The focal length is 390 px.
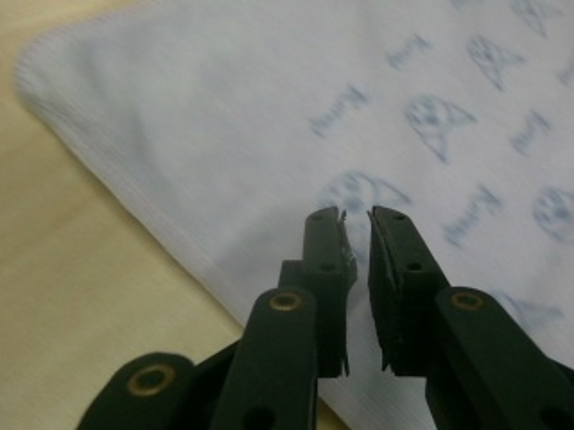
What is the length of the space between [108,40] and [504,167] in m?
0.16

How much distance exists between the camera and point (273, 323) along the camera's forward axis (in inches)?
2.49

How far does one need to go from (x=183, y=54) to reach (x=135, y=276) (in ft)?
0.25

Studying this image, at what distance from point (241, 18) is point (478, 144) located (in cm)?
11.2

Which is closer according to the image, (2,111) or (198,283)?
(198,283)

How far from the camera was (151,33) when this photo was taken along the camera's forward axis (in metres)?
0.14

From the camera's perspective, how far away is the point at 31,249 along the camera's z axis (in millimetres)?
119

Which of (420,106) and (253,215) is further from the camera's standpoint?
(420,106)

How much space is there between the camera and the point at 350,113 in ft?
0.49

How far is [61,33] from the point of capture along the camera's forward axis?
148 millimetres

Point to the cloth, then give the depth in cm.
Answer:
[234,115], 13.1 cm

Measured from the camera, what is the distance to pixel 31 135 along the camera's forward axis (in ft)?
0.43

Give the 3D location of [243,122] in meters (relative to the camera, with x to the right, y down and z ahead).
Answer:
(-0.014, -0.031, 0.131)

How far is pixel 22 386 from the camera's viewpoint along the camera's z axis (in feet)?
0.35

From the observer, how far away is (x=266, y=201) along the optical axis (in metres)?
0.12

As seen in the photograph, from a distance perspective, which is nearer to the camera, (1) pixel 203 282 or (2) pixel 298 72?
(1) pixel 203 282

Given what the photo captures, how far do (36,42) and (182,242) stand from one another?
4.03 inches

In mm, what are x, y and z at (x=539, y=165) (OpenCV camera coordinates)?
(111, -22, 162)
